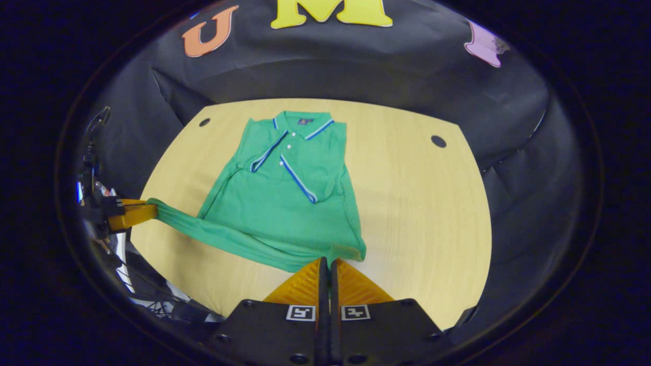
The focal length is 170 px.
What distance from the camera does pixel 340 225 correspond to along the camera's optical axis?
30.1 centimetres

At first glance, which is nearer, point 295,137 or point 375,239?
point 375,239

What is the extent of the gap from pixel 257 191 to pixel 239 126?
12.12 inches

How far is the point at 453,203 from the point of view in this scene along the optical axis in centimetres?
31.3

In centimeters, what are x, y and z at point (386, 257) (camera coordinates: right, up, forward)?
(11.1, -15.3, 26.8)

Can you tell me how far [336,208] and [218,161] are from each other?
346mm

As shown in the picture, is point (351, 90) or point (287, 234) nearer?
point (287, 234)

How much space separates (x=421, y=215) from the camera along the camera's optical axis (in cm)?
30.6

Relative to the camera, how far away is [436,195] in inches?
12.90

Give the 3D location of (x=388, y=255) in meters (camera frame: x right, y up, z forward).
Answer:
(0.115, -0.151, 0.268)

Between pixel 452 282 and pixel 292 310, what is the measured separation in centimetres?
36.3

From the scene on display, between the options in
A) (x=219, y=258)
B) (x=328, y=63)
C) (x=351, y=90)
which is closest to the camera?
(x=219, y=258)

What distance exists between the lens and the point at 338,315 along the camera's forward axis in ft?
0.195

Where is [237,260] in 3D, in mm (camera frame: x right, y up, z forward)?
(-170, -167, 262)

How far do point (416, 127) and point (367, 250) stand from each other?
1.439 feet

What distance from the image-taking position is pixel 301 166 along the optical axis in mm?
373

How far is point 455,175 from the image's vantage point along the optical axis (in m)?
0.355

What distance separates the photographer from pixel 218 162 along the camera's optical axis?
0.396m

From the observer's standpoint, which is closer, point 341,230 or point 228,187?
point 341,230

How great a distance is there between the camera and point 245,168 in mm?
370

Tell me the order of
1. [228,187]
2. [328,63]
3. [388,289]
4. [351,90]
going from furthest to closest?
[351,90], [328,63], [228,187], [388,289]

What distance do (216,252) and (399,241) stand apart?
366 millimetres

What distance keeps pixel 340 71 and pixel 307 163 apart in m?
0.366
